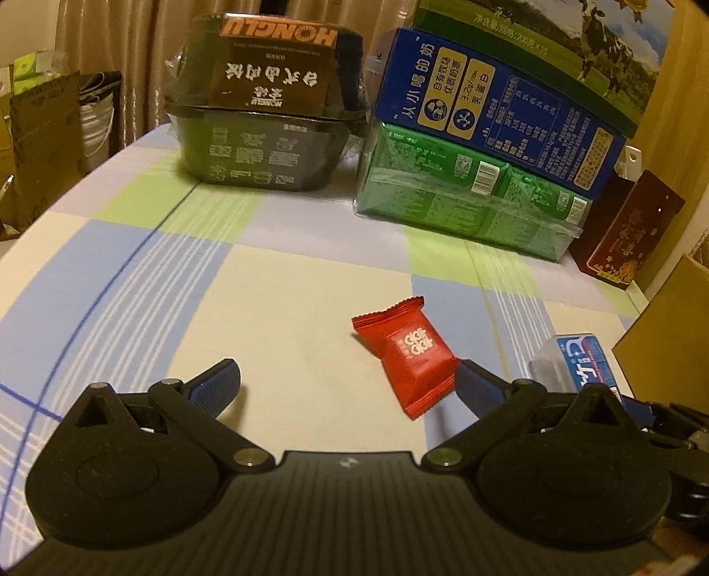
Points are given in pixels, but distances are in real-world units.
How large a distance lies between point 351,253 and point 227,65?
0.197 meters

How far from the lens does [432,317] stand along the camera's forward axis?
0.783ft

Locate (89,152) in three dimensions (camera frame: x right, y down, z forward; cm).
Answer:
(-96.3, -48.1, 87.8)

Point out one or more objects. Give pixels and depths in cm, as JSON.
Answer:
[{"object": "red candy packet", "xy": [410, 354], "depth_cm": 18.1}, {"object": "dark food tub", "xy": [262, 106], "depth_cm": 24.8}]

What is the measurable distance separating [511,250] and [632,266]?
207 millimetres

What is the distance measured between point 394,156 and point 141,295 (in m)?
0.236

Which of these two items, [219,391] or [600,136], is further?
[600,136]

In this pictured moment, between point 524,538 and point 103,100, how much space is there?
4.600 feet

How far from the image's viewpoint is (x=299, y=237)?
0.275m

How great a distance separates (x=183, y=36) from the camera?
2.935 ft

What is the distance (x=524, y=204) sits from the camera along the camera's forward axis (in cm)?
30.4

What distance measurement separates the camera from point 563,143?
0.866 feet

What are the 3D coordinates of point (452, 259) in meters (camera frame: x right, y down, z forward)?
(0.098, -0.021, 0.303)

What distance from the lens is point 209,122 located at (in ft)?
0.826

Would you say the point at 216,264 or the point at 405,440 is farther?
the point at 216,264

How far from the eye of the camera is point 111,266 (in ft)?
0.655

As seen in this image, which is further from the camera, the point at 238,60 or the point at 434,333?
the point at 238,60

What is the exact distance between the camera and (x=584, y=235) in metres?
0.366
